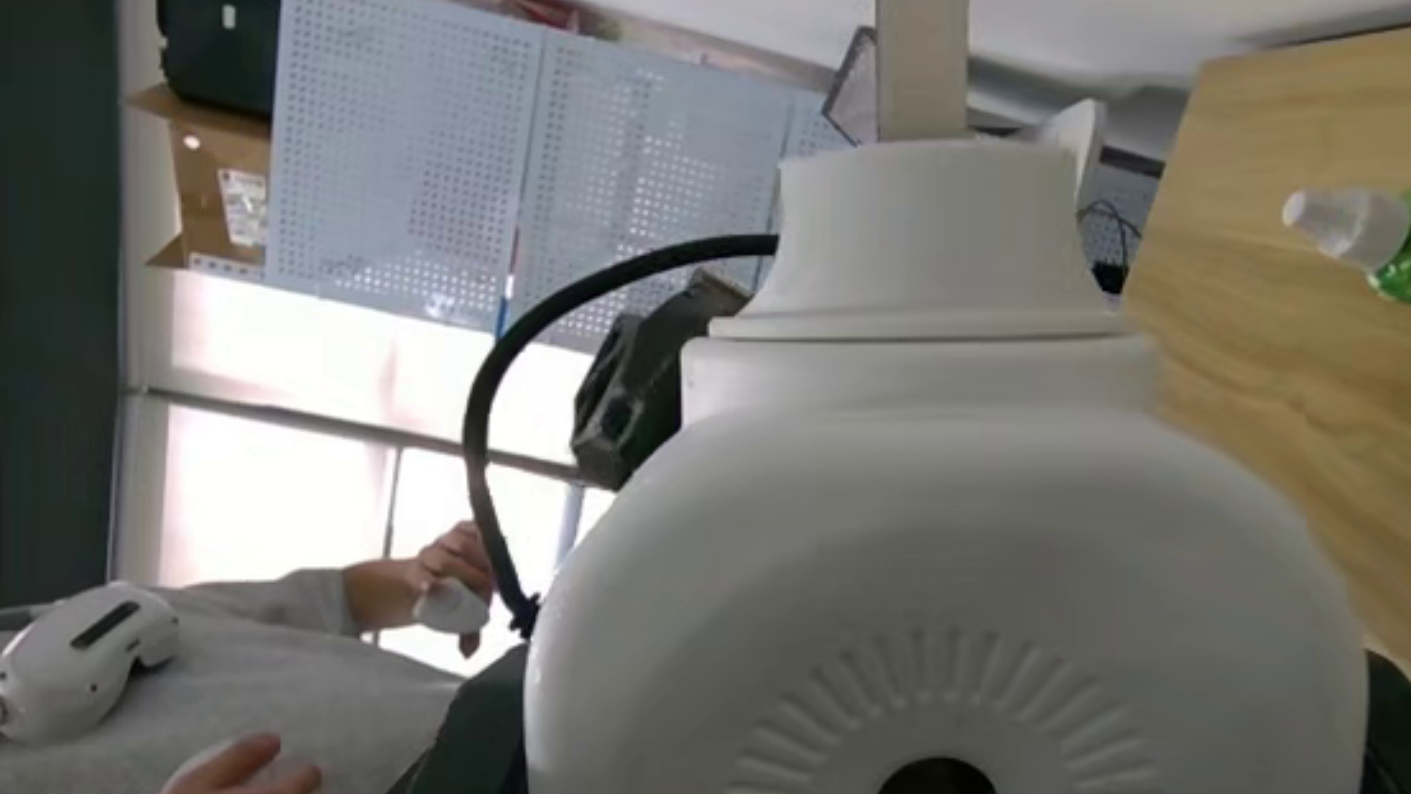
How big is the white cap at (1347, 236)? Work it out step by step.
True size ≈ 3.0 cm
Opposite edges: (1347, 190), (1347, 264)
Size in pixels = 264 - 190 = 74 px
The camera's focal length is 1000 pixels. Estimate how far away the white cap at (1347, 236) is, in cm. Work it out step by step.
Depth = focal length · true size / size in pixels = 1000 · 3.0 / 74 = 40.5 cm
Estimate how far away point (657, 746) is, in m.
0.06
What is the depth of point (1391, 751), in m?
0.07
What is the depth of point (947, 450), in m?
0.06
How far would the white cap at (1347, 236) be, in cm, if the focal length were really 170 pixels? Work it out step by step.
Depth = focal length · true size / size in pixels = 170 · 3.0 / 74 = 6.9 cm
